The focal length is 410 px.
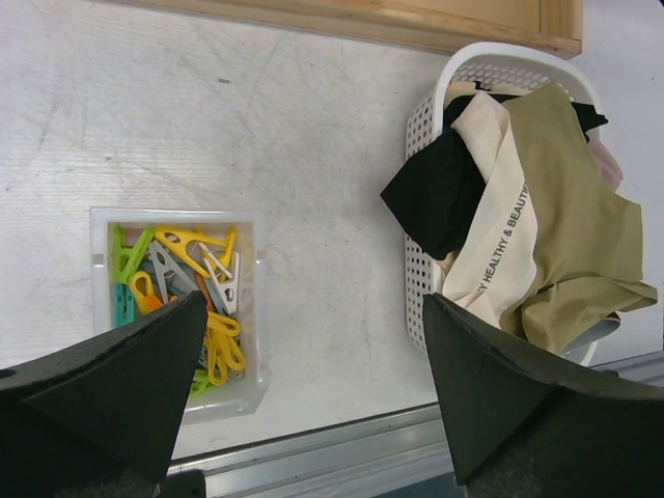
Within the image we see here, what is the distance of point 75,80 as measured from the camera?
1.065ft

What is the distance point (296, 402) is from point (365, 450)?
0.346 ft

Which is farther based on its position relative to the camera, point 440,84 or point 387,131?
point 387,131

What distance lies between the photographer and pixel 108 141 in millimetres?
336

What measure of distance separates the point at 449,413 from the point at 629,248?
368mm

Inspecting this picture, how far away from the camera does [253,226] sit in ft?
1.016

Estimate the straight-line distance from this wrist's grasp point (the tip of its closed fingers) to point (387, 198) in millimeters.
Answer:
222

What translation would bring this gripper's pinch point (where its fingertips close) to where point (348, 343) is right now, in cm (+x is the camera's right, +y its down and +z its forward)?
(2.4, 7.9, 28.4)

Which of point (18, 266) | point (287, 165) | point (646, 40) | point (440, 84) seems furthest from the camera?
point (646, 40)

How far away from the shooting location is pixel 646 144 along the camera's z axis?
63.5 cm

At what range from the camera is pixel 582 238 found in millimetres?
369

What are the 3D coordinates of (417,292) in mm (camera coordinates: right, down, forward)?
(90, 39, 418)

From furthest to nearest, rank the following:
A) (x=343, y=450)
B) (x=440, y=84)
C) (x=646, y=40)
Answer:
(x=646, y=40)
(x=343, y=450)
(x=440, y=84)

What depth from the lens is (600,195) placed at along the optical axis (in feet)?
1.226

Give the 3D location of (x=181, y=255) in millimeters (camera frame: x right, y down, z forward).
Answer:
(-121, 2, 330)

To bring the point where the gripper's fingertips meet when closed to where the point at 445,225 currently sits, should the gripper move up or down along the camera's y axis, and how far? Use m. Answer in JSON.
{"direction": "up", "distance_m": 0.041}

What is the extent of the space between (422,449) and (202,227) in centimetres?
36.0

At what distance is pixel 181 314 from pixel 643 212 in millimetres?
752

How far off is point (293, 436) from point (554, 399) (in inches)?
15.47

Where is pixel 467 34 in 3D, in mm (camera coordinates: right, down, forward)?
(144, -230, 424)

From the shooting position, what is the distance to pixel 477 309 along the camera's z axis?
34.6cm

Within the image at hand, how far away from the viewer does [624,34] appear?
60.2 cm

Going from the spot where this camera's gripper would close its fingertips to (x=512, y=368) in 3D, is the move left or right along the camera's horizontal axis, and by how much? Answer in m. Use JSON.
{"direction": "right", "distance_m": 0.040}

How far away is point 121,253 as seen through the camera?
30.9 centimetres

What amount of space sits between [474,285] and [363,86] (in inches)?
9.29

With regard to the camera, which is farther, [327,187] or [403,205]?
[327,187]
